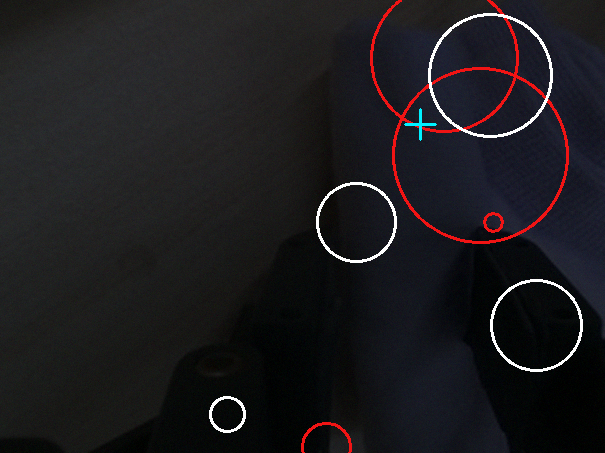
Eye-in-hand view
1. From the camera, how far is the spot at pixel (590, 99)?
~11.5 cm.
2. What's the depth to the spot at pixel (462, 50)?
~12.1 cm.
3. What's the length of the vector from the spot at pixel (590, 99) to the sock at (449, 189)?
~4.9 cm.
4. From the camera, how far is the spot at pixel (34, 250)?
~10.0 cm.
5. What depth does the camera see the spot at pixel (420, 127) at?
~10.1 cm.
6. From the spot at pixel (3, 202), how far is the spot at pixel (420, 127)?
~7.3 cm.
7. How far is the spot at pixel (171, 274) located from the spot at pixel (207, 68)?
~4.1 cm.
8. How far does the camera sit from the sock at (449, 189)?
~9.1 cm.
